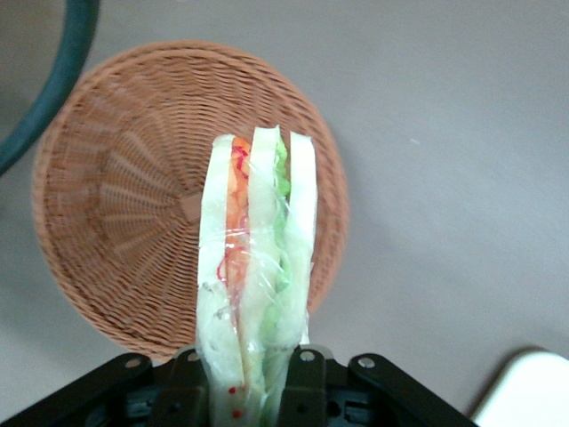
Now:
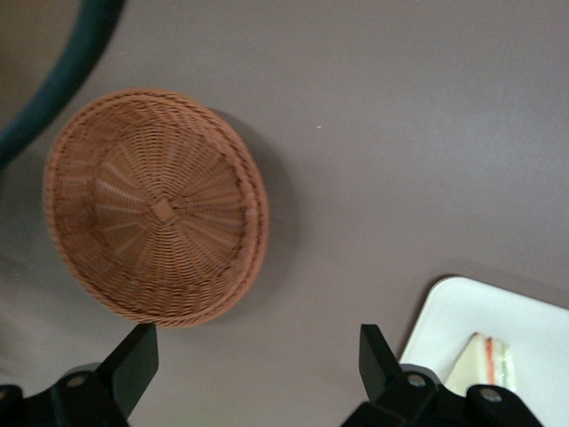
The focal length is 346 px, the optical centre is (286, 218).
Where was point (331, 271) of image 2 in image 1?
[390, 320]
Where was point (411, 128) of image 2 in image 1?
[525, 164]
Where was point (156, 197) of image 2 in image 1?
[189, 189]
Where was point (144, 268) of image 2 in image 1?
[149, 276]
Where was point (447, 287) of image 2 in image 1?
[532, 363]
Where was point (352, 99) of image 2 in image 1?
[462, 115]
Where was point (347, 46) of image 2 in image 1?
[469, 52]
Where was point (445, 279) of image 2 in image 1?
[528, 354]
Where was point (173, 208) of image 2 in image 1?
hidden
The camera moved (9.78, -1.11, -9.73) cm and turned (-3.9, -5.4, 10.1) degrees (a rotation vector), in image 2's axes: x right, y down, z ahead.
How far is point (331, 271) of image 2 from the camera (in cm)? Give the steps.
Same point in image 1: (390, 320)
Lens distortion: small
Corrected for the turn = (390, 320) rotated by (3.9, 5.4, -10.1) degrees = (439, 275)
Shift in x = 439 - 331 = 108 px
Pixels from centre = 439 - 286 = 153 px
Depth = (focal length * move right - pixels from centre * move ahead) / shift = (346 * 9.78 - 153 * (-9.73)) / 108 = (3383.88 - (-1488.69)) / 108 = 4872.57 / 108 = 45.1 cm
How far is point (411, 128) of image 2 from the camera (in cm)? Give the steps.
Same point in image 1: (525, 164)
Lens distortion: small
Corrected for the turn = (525, 164) rotated by (3.9, 5.4, -10.1) degrees = (565, 87)
Shift in x = 565 - 411 = 154 px
Pixels from centre = 565 - 286 = 279 px
Depth = (focal length * move right - pixels from centre * move ahead) / shift = (346 * 9.78 - 279 * (-9.73)) / 154 = (3383.88 - (-2714.67)) / 154 = 6098.55 / 154 = 39.6 cm
